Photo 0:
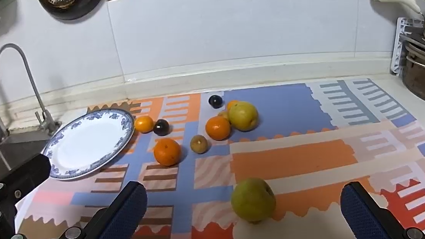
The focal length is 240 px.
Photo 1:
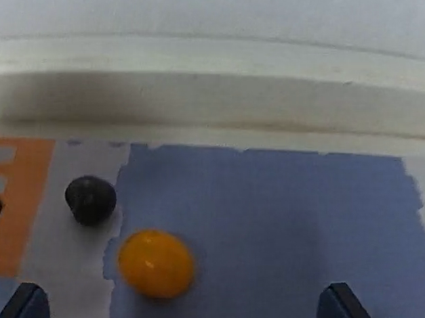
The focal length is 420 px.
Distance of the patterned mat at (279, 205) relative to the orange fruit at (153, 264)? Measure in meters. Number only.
0.092

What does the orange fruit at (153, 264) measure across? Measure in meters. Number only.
0.036

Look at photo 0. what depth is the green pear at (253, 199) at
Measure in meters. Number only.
0.232

